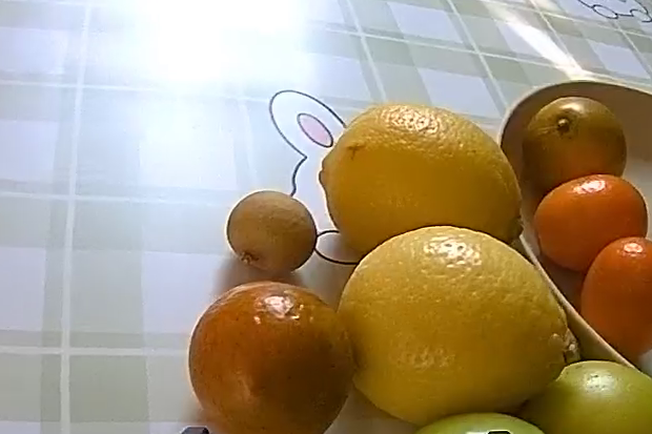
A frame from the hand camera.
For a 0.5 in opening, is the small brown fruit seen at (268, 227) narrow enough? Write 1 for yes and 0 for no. 0
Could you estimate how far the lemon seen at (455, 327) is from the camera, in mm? 194 mm
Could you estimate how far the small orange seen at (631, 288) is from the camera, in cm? 24.6 cm
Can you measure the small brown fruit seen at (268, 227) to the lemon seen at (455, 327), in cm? 7.1 cm
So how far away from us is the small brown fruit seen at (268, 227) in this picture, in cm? 23.7 cm
